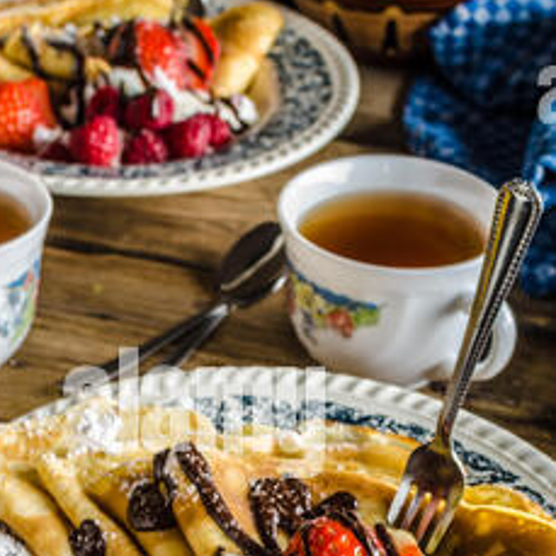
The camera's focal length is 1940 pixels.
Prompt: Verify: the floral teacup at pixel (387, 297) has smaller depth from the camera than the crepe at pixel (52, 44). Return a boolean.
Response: true

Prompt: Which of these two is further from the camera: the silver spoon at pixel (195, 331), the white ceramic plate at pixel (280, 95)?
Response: the white ceramic plate

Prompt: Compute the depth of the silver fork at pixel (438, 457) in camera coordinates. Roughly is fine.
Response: 683 millimeters

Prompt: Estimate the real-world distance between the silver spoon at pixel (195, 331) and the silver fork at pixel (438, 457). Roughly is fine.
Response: 172 millimeters

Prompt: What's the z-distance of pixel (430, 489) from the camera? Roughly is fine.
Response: 685 millimeters

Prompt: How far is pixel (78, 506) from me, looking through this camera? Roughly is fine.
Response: 699 millimeters

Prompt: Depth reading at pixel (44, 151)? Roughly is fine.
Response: 920 millimeters

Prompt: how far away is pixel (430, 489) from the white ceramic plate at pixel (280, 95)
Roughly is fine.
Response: 348 millimeters

